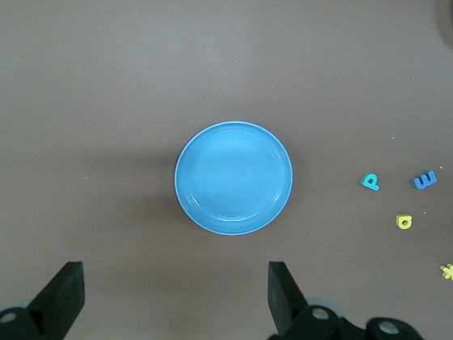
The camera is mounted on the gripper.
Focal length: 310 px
Teleop here, how wide is the blue plate so I can set the jaws?
0.196 m
What's the distance from my viewpoint to the blue plate?
0.538 m
